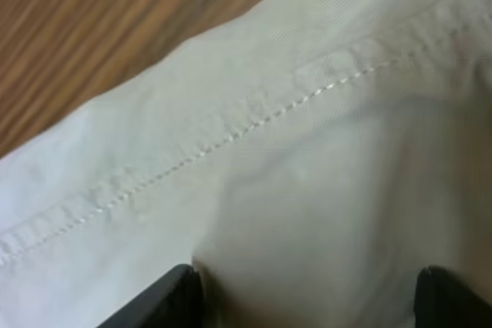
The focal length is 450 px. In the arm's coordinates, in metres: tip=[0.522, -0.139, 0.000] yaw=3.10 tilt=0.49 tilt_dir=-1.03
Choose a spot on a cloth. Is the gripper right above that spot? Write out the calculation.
Cloth: pixel (469, 109)
Spot straight below the gripper: (314, 283)
Offset right in the picture ~ 0.031 m
Offset up in the picture ~ 0.038 m
Picture right, in the arm's axes = (cos(yaw), sin(yaw)) = (cos(3.10), sin(3.10)) = (-0.999, 0.042)
Picture up, in the arm's axes = (-sin(yaw), cos(yaw)) = (-0.042, -0.999)
Move = offset right * picture right + offset up * picture up = 0.031 * (-0.999, 0.042) + 0.038 * (-0.042, -0.999) = (-0.033, -0.037) m
Goal = tip + move = (0.522, -0.139) + (-0.033, -0.037) = (0.489, -0.176) m
Distance to move = sqrt((-0.033)**2 + (-0.037)**2) = 0.050 m
Lined up (within 0.02 m)? 0.050 >= 0.02, so no
